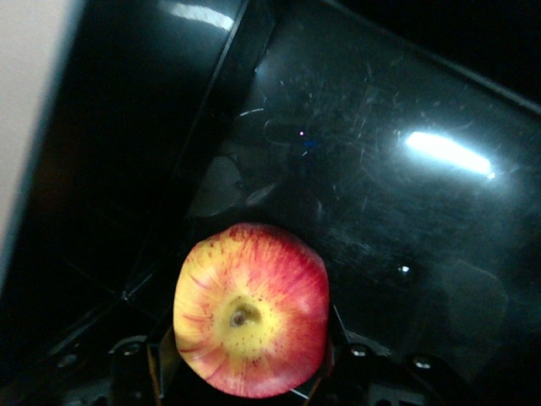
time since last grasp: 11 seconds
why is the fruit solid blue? it isn't blue, it's red and yellow.
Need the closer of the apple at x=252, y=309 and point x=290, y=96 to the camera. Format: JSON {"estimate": "apple at x=252, y=309"}
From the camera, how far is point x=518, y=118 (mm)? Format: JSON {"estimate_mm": 165}
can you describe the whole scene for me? a red and yellow apple is at the bottom of the view, close to dark gripper parts. around it is a glossy black surface with scratches and a bright light reflection. a pale surface shows along the left edge.
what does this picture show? a red and yellow apple sits near the gripper, against a shiny, scratched black surface.
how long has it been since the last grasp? 11 seconds
